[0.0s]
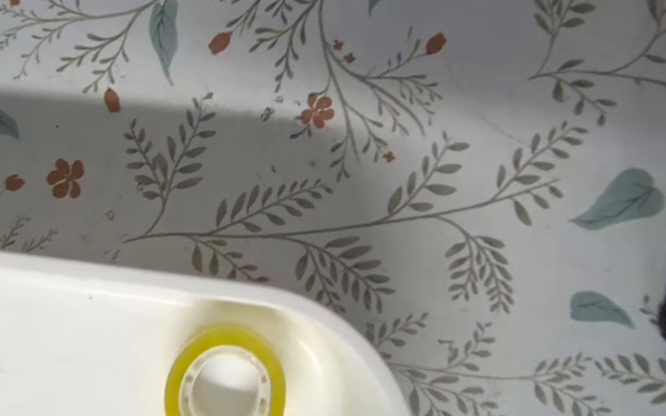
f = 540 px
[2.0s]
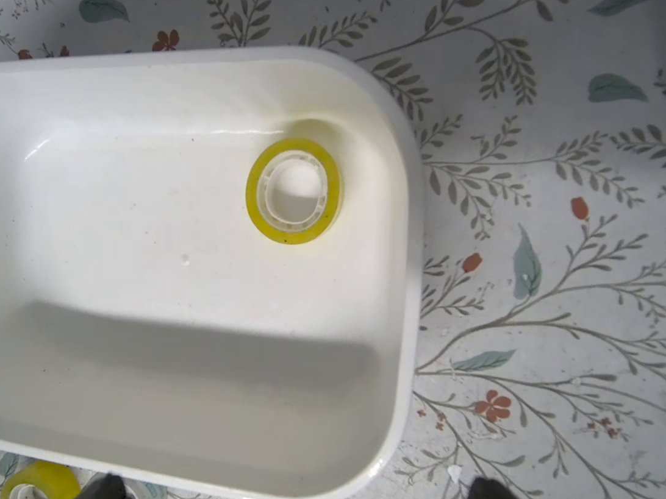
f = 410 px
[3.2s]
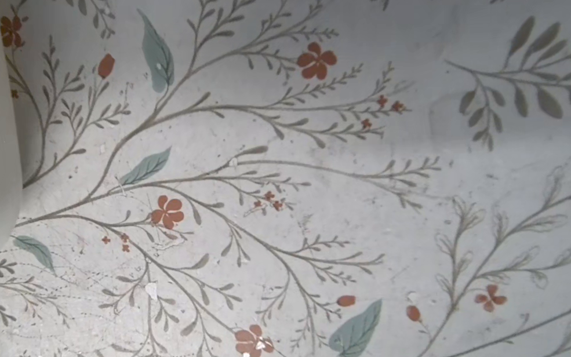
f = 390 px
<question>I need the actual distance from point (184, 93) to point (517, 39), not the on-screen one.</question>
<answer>About 137 millimetres.</answer>
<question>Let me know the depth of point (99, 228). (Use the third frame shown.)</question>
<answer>About 180 millimetres.</answer>
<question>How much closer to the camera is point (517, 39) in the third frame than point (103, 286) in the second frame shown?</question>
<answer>44 millimetres.</answer>
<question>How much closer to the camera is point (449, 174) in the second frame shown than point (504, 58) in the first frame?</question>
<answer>33 millimetres.</answer>
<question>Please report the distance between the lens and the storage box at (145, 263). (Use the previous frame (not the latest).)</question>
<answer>About 228 millimetres.</answer>
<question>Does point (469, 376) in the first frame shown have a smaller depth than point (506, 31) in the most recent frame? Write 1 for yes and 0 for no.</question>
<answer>0</answer>
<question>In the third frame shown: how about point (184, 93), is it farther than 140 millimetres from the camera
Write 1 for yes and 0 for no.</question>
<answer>1</answer>
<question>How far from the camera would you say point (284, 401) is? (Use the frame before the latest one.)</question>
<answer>About 219 millimetres.</answer>
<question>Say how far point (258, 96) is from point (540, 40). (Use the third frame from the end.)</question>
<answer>About 110 millimetres.</answer>
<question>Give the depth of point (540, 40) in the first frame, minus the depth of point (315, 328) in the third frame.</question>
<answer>42 millimetres.</answer>
